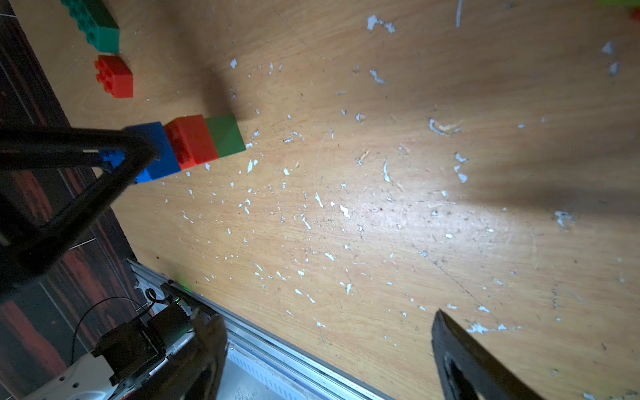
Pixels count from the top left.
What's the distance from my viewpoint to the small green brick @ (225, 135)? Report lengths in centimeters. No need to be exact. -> 19 centimeters
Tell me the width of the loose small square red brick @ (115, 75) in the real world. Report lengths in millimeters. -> 44 millimeters
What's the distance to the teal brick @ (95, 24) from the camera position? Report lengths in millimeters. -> 240 millimeters
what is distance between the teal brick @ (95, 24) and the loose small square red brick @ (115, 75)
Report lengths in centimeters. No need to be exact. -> 5 centimeters
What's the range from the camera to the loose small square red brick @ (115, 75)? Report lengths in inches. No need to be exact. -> 10 inches
